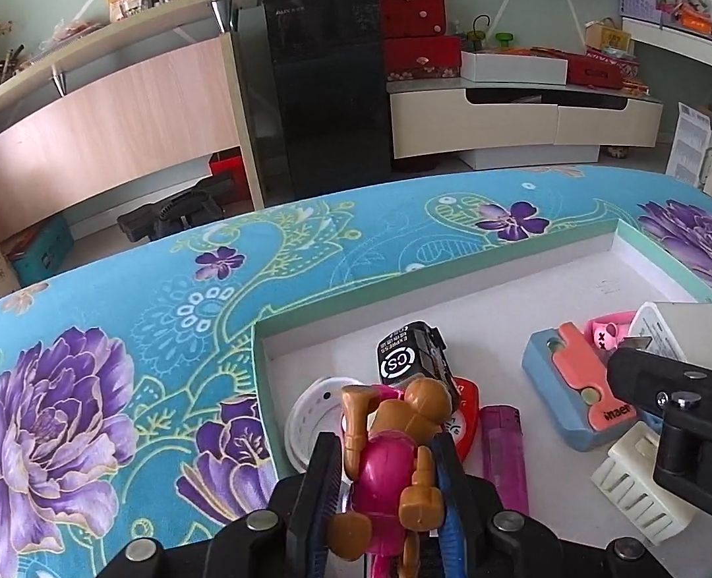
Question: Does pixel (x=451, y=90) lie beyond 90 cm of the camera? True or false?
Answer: true

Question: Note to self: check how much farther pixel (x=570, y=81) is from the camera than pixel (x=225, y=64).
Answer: 54.3 cm

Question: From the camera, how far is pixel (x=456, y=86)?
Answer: 121.5 cm

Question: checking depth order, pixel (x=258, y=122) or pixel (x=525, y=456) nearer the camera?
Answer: pixel (x=525, y=456)

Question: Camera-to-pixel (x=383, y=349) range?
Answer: 19.5 cm

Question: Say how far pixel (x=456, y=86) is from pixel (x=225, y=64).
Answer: 78.9 cm

